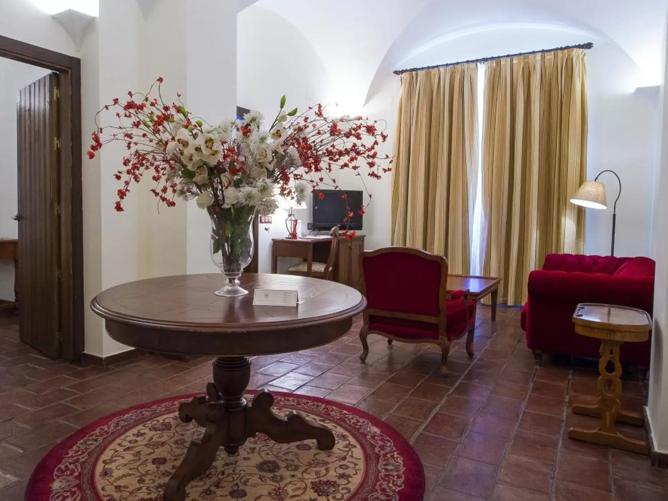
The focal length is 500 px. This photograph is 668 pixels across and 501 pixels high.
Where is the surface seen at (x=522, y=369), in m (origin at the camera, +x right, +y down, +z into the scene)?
(1.37, 0.88, 3.88)

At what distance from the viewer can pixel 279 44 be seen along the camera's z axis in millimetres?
6140

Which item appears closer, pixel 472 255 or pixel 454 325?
pixel 454 325

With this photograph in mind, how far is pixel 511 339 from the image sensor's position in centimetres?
480

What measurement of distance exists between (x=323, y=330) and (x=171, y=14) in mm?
2957

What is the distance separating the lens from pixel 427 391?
10.8ft

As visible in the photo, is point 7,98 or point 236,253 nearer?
point 236,253

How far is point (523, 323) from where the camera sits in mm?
4378

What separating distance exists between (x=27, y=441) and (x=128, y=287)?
93 cm

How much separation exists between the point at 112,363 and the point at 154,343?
2.20 meters

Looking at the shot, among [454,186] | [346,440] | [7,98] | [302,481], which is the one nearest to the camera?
[302,481]

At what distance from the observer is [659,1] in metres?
5.19

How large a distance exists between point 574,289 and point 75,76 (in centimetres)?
384

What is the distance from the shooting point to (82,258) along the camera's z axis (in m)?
3.56

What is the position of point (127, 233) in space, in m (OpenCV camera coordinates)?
(-1.57, -0.13, 3.69)

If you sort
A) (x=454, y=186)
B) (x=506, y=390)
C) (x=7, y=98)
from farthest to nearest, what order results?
(x=454, y=186) > (x=7, y=98) > (x=506, y=390)

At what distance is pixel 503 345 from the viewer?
4569 millimetres

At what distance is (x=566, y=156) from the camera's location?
20.7 ft

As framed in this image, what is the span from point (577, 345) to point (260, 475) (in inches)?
108

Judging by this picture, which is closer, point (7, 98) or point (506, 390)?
point (506, 390)

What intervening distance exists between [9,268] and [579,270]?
5.93 metres

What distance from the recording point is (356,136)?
79.2 inches

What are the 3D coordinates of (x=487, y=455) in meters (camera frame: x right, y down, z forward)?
(0.71, 0.97, 2.43)
